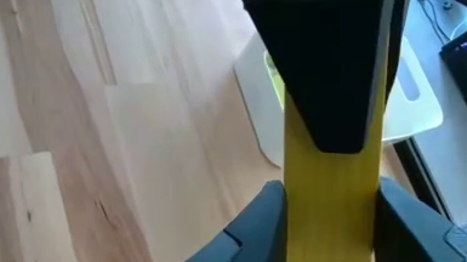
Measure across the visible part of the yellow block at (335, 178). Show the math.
Real size ≈ 2.3 cm
Endpoints: (284, 177), (378, 179)
Size in pixels = √((378 - 284)² + (179 - 177)²) = 94 px
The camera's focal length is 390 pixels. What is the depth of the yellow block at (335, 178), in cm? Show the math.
Distance from the camera = focal length × real size / size in pixels = 390 × 2.3 / 94 = 9.5 cm
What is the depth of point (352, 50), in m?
0.075
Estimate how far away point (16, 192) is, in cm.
23.8
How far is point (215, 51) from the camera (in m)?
0.386
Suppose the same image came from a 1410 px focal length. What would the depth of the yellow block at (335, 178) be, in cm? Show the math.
Distance from the camera = focal length × real size / size in pixels = 1410 × 2.3 / 94 = 34.5 cm
